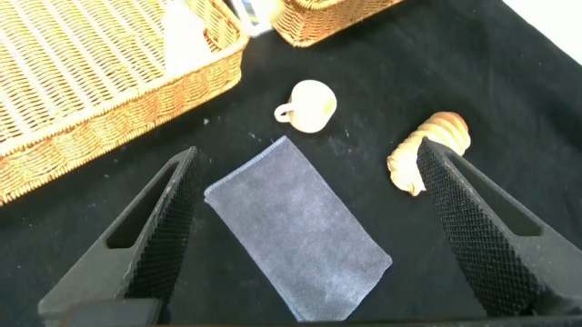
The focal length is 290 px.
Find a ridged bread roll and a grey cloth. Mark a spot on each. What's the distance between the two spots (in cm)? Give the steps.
Ridged bread roll: at (446, 130), depth ≈ 37.7 cm
Grey cloth: at (318, 257), depth ≈ 28.8 cm
Difference in the image plane ≈ 22.1 cm
Depth difference = 37.7 − 28.8 = 8.9 cm
Straight-line distance = √(difference in the image plane² + depth difference²) = √(22.1² + 8.9²) = 23.8 cm
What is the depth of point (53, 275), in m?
0.24
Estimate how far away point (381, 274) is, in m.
0.29
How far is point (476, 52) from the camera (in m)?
0.53
